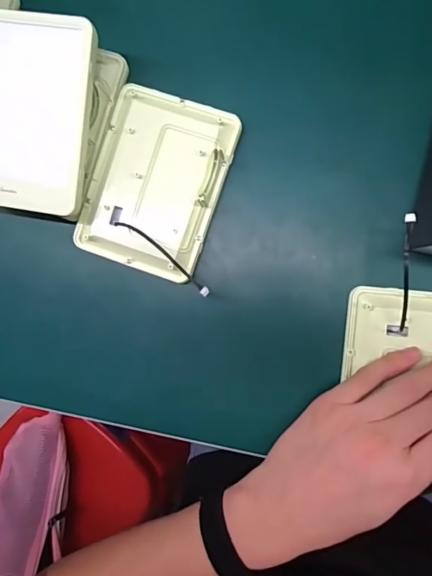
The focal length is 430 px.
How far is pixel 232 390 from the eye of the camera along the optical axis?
332mm

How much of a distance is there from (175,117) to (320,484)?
0.925 feet

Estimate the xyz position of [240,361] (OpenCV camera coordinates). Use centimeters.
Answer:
(2.0, 5.8, 33.5)

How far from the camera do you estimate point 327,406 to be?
30.3 cm

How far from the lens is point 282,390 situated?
1.079ft

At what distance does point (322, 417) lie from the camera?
301 millimetres

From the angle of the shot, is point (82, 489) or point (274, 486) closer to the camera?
point (274, 486)

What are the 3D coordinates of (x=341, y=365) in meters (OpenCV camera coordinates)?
(0.096, 0.059, 0.325)

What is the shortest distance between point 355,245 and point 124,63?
230 mm

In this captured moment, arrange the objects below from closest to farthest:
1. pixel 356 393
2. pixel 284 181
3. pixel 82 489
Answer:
pixel 356 393 → pixel 284 181 → pixel 82 489

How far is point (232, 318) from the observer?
1.101 feet

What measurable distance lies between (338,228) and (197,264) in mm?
111

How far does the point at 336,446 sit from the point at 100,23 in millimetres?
368

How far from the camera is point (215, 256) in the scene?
1.099 feet

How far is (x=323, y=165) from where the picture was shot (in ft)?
1.07

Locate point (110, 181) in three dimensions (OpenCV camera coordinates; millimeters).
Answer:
(-82, -82, 330)

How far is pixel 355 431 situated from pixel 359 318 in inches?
3.18

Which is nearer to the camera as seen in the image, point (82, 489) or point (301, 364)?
point (301, 364)

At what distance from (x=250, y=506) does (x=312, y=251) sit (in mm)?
191

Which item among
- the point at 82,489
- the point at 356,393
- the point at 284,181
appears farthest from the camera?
the point at 82,489

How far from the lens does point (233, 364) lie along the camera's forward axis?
1.098 ft

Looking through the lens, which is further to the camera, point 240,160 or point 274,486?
point 240,160

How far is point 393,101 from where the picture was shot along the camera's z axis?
1.080 ft
